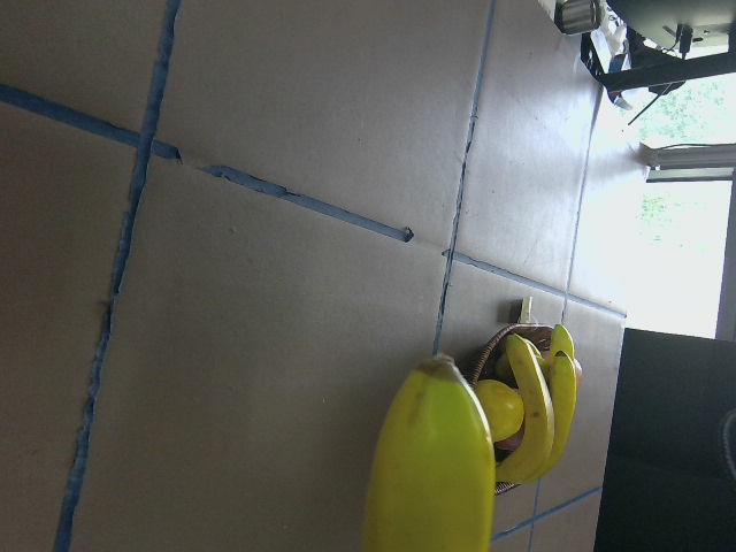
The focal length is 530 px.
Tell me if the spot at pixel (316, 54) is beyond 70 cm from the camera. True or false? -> false
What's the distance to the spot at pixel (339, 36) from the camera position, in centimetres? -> ~48.5 cm
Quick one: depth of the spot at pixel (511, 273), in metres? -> ~0.789 m
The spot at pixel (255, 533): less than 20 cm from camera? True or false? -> false
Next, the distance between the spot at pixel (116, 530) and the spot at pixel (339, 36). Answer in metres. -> ~0.435 m
